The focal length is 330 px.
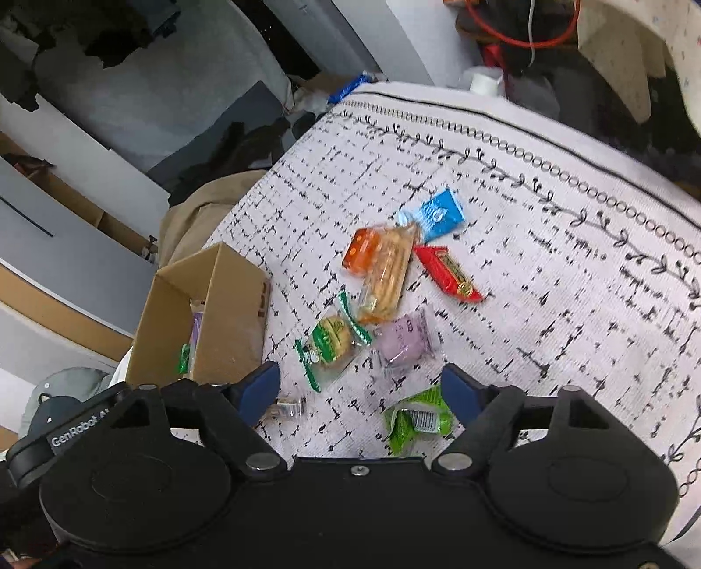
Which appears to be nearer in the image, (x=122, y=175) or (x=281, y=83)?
(x=122, y=175)

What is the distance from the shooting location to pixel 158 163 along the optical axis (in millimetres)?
1559

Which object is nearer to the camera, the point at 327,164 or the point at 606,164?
the point at 606,164

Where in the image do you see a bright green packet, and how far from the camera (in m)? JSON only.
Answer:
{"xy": [418, 420], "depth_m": 0.217}

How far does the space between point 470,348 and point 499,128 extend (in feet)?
0.775

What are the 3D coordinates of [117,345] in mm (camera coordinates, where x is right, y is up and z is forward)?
(-887, -213, 946)

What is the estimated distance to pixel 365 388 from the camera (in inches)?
10.79

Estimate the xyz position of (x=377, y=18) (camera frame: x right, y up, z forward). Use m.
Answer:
(0.049, 0.725, 0.654)

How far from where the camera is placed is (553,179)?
0.253 m

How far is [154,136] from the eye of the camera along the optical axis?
146.2 centimetres

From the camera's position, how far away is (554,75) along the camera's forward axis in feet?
1.708

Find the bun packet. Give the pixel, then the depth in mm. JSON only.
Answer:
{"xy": [331, 345], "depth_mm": 287}

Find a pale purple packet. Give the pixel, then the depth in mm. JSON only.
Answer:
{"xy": [405, 344], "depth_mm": 245}

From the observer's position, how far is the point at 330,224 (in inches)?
15.32

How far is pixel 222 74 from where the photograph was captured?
147.0 cm

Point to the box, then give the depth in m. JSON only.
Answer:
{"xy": [228, 324], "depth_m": 0.323}

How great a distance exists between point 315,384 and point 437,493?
0.259 meters

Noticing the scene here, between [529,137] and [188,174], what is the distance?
1.771 metres

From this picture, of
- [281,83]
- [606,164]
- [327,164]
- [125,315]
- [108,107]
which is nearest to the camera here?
[606,164]

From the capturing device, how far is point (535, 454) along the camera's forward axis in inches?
2.08

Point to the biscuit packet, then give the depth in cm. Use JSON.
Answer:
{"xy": [386, 275], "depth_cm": 26.9}

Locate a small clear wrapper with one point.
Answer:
[287, 407]

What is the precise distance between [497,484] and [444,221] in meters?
0.258
